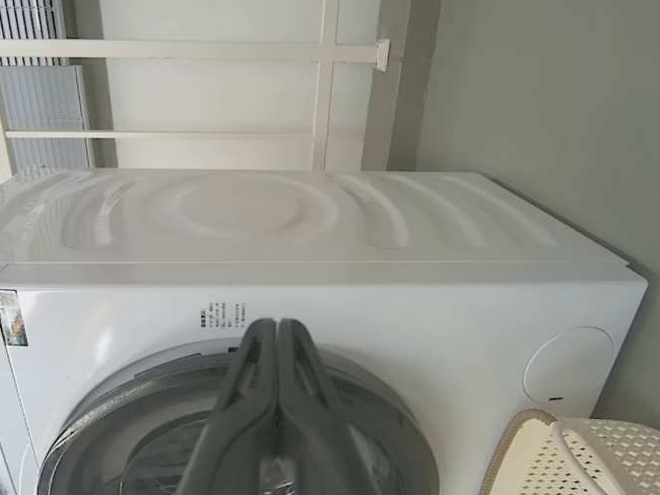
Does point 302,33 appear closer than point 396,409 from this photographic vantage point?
No

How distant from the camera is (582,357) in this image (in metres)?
0.558

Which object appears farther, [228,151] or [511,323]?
[228,151]

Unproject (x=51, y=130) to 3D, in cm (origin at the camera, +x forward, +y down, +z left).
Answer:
(112.8, -29.4, 69.1)

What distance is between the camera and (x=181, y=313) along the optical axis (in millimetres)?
453

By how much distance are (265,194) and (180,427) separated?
32.5 cm

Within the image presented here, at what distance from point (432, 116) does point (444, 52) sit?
130 millimetres

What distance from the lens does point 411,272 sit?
1.639 feet

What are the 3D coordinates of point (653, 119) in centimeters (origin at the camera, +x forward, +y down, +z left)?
(55.2, -13.5, -33.8)

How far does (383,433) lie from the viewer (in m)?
0.504

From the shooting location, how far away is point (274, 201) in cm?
65.5

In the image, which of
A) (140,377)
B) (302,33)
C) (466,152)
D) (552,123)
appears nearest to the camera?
(140,377)

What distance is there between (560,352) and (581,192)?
0.741 feet

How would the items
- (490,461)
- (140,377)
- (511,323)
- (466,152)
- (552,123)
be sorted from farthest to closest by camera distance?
(466,152)
(552,123)
(490,461)
(511,323)
(140,377)

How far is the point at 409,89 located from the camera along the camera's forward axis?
1.110 metres

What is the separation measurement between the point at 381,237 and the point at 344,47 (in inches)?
27.65

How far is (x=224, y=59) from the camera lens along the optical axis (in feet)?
3.483

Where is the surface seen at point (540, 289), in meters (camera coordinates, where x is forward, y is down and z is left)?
(0.507, 0.042, -0.205)

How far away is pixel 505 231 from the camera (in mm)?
615

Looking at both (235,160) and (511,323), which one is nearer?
(511,323)

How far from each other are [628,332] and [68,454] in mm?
619

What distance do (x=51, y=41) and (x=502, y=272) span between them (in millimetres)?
1019

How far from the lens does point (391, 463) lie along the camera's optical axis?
53.0cm
